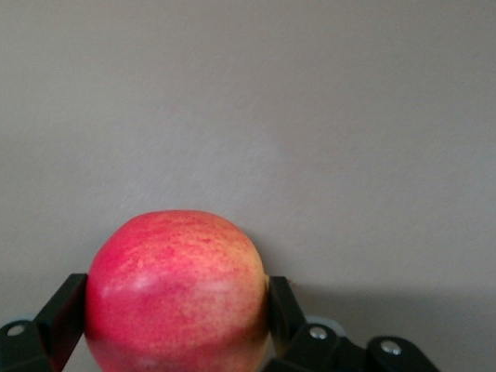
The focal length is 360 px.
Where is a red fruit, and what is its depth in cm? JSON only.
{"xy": [176, 305], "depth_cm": 12.3}
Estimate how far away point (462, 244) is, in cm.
17.9
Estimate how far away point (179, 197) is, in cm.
20.8
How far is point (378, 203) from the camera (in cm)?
19.0
